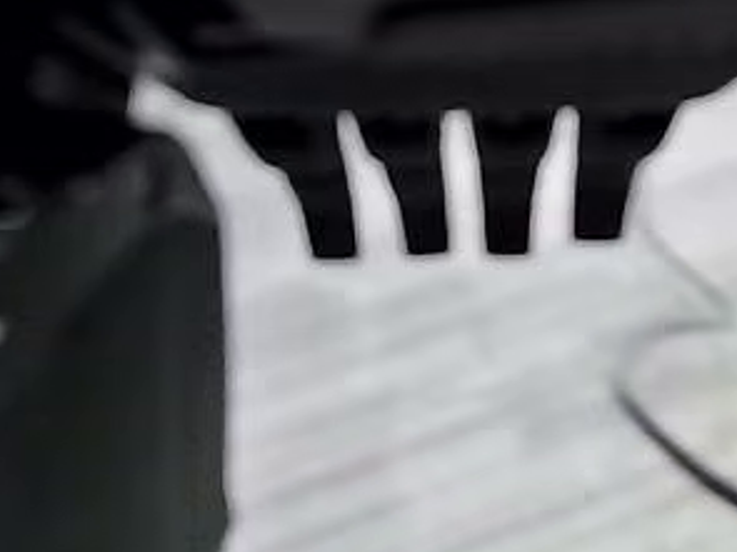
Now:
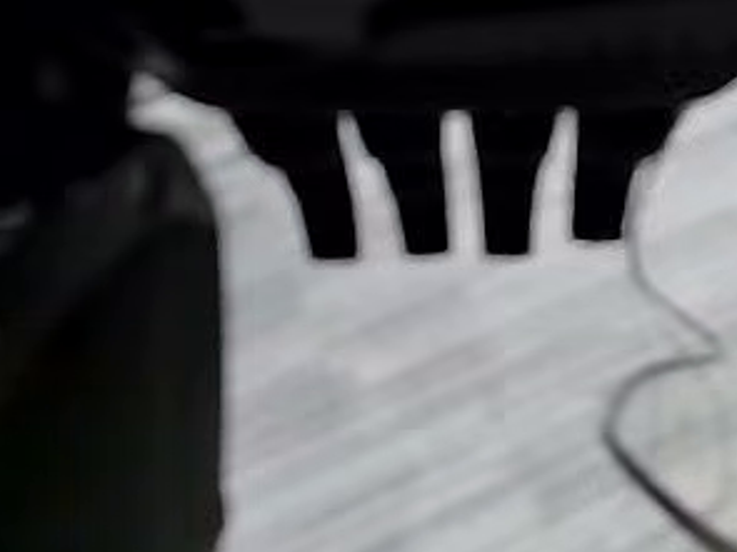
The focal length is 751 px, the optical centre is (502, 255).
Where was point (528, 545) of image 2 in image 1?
[512, 479]
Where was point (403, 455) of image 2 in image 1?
[394, 382]
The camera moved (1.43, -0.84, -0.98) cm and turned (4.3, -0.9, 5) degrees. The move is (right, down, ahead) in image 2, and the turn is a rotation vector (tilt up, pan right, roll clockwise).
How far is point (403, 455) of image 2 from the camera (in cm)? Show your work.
In image 1: (394, 382)
Lens distortion: small
Without the rotation = (394, 382) rotated by (-4.3, 0.9, -5) degrees = (418, 449)
Disparity in x = 418 − 403 = 15 px
Pixels from centre = 418 − 502 = -84 px
Depth = (focal length × move right − pixels from centre × move ahead) / disparity = (751 × 1.43 − (-84) × (-0.98)) / 15 = (1073.93 − 82.32) / 15 = 991.61 / 15 = 66.1 cm
